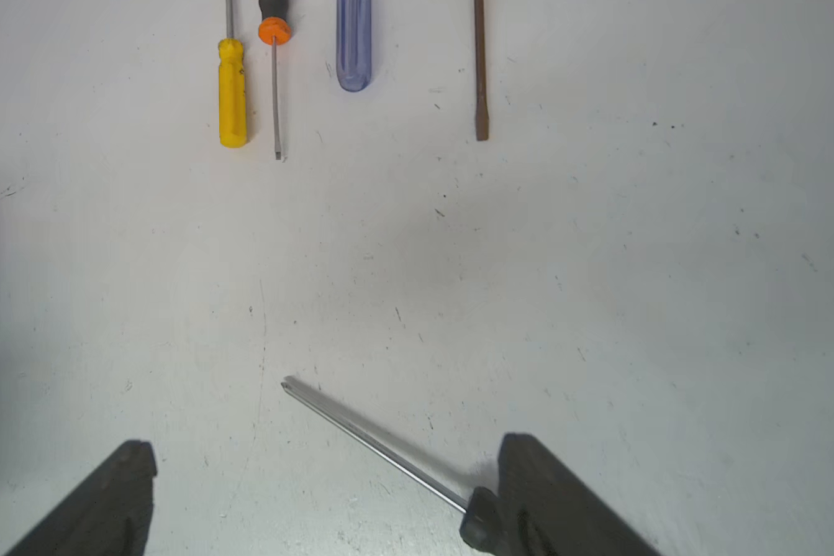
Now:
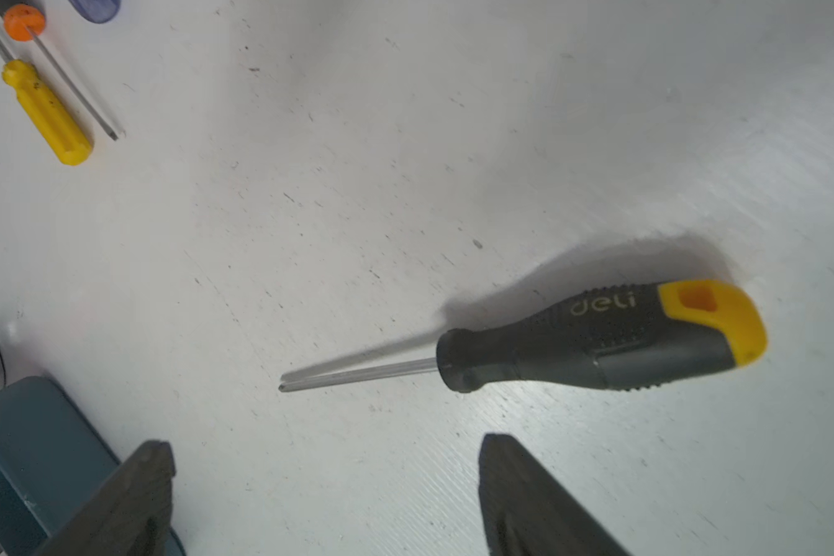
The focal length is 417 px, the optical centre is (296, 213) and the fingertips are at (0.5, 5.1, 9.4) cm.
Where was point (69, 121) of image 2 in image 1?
[244, 113]
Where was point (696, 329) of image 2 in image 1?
out of view
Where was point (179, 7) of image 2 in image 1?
[411, 130]
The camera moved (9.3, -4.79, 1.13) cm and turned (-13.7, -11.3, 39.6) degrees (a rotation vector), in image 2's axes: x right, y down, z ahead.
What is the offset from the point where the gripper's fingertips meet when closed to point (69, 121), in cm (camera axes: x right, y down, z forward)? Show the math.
Match in image 1: (244, 113)
Lens distortion: small
Without the rotation = (244, 113) rotated by (13.7, 11.3, -39.6) degrees = (230, 44)
Shift in x = 230 − 69 = 161 px
Pixels from centre = 230 − 296 = -66 px
Depth = (focal length × move right − pixels from centre × move ahead) / shift = (417 × 9.3 − (-66) × 1.13) / 161 = (3878.1 − (-74.58)) / 161 = 3952.68 / 161 = 24.6 cm
Right of the camera ≈ -13.6 cm
Down from the camera ≈ -5.1 cm
Offset = (right, down, depth) − fingertips = (-13.6, -5.1, 24.6) − (0.5, 5.1, 9.4) = (-14.1, -10.2, 15.2) cm
If I closed now, would that point be between the fingertips? no
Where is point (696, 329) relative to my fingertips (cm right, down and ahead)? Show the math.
Match in image 1: out of view, so can't triangulate
Depth by eye ≈ 10.7 cm
Right of the camera ≈ 10.3 cm
Down from the camera ≈ 2.8 cm
Offset = (right, down, depth) − fingertips = (10.3, 2.8, 10.7) − (0.5, 5.1, 9.4) = (9.8, -2.3, 1.3) cm
If I closed now, would that point be between the fingertips? no
